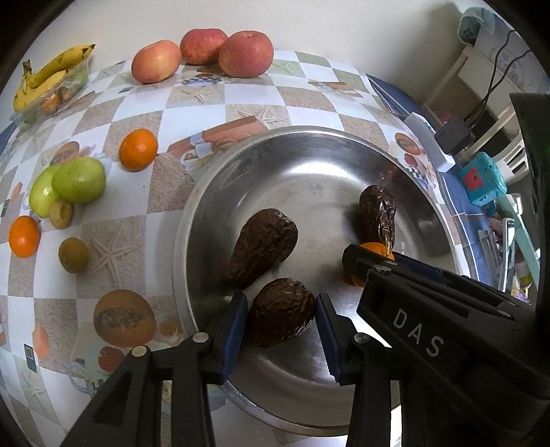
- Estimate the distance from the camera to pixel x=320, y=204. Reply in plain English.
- The distance from the camera to pixel x=320, y=204 is 17.3 cm.
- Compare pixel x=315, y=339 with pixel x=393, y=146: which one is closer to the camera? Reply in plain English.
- Of pixel x=315, y=339 and pixel x=393, y=146, the shallower in depth is pixel x=315, y=339.
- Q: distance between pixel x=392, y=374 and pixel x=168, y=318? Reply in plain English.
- The distance of pixel x=392, y=374 from pixel x=168, y=318 is about 12.8 cm.
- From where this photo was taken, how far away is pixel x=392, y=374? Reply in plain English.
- The photo places pixel x=392, y=374 at a depth of 6.1 cm.
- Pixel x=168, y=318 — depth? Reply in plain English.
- In camera coordinates, pixel x=168, y=318 has a depth of 11.7 cm.
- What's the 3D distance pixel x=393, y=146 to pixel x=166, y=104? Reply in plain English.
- The 3D distance between pixel x=393, y=146 and pixel x=166, y=104 comes to 28.1 cm.
